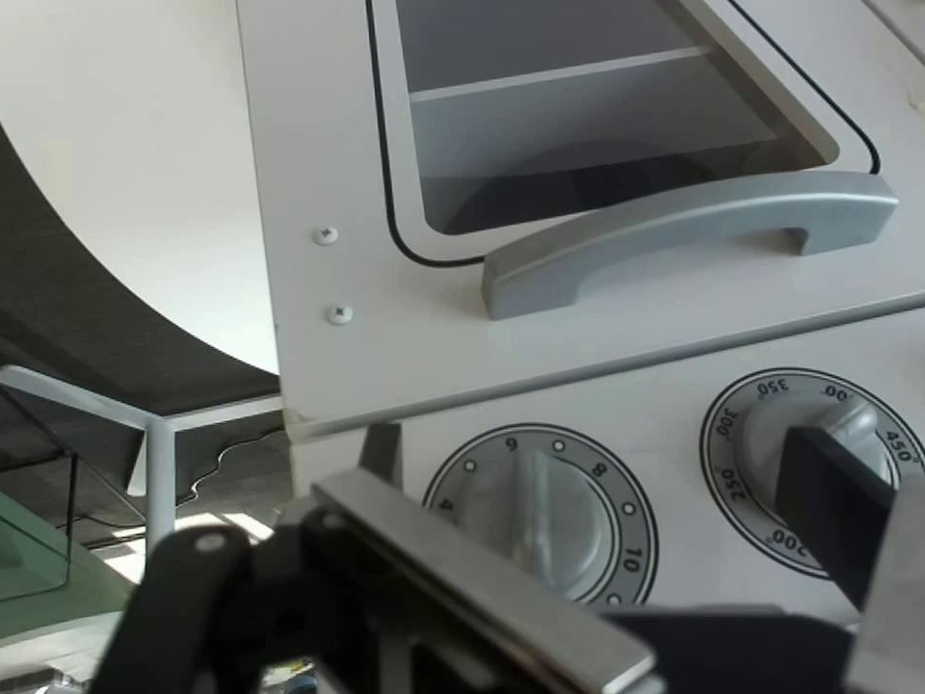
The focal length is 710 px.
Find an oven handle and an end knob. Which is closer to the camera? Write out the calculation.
Oven handle: at (688, 217), depth: about 19.4 cm
End knob: at (541, 517), depth: about 16.2 cm
Depths: 16.2 < 19.4
Closer: end knob
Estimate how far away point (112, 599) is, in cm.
228.7
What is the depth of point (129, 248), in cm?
59.5
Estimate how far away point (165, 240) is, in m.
0.60
